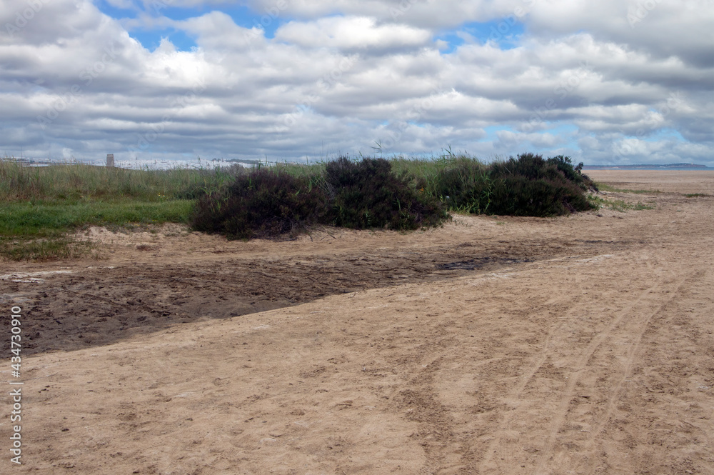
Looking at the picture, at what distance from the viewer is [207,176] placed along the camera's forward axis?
1616 cm

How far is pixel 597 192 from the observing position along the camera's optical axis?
2336 centimetres

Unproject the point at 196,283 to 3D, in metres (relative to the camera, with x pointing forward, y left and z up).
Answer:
(7.74, 2.33, -0.68)

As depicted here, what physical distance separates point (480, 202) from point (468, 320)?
38.7 ft

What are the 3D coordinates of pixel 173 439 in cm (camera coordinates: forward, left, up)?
(330, 114, -125)

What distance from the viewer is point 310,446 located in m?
3.23

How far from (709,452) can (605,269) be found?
579 cm

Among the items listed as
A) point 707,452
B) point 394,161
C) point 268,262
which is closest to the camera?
point 707,452

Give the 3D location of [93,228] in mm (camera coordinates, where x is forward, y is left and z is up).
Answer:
(10500, 5209, 169)

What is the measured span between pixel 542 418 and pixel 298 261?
21.8 ft

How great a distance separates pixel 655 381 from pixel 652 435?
92 centimetres

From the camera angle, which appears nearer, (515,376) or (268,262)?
(515,376)

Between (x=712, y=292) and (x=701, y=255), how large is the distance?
11.3ft

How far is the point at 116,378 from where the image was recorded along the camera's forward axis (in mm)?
4195

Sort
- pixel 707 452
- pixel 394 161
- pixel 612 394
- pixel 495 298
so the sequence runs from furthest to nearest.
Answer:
pixel 394 161 → pixel 495 298 → pixel 612 394 → pixel 707 452

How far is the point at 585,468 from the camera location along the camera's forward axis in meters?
2.99

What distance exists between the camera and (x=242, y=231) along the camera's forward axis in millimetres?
11859

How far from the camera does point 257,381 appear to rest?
13.8ft

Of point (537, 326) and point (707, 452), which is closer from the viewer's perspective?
point (707, 452)

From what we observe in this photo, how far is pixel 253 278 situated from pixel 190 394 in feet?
14.2

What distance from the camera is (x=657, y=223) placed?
51.2ft

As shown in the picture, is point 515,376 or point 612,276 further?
point 612,276

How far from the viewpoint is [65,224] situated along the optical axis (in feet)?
34.0
